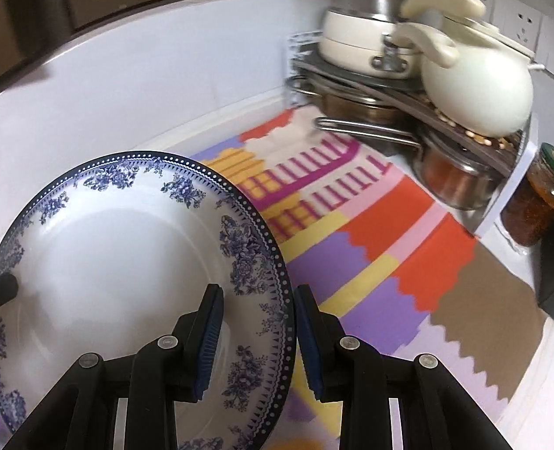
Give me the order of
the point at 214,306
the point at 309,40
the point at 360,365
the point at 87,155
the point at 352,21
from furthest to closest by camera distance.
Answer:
the point at 309,40 > the point at 87,155 > the point at 352,21 > the point at 214,306 > the point at 360,365

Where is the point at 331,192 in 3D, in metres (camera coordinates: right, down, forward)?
(0.076, -0.046, 0.374)

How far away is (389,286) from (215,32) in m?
0.41

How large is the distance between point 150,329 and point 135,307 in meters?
0.01

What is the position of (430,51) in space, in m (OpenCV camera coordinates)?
(0.136, -0.146, 0.170)

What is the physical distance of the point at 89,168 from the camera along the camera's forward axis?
0.452ft

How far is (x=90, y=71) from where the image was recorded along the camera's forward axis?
24.3 centimetres

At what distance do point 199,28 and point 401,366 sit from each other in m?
0.42

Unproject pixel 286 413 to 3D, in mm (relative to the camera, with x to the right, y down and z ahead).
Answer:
(12, 176, 209)

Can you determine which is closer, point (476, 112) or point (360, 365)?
point (360, 365)

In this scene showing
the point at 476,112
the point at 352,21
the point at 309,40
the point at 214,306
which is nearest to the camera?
the point at 214,306

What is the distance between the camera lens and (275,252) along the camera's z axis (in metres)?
0.12

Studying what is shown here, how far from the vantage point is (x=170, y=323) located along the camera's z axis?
11.6 cm

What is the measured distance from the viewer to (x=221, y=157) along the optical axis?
1.375ft

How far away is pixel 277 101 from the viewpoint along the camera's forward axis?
1.520 feet

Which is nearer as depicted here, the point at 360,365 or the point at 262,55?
the point at 360,365

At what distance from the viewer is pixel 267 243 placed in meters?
0.12

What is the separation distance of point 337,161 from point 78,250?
373mm

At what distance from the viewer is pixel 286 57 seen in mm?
395

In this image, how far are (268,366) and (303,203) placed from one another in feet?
0.91

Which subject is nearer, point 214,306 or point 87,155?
point 214,306

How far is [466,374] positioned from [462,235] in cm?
19.0

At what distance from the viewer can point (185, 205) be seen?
0.444ft
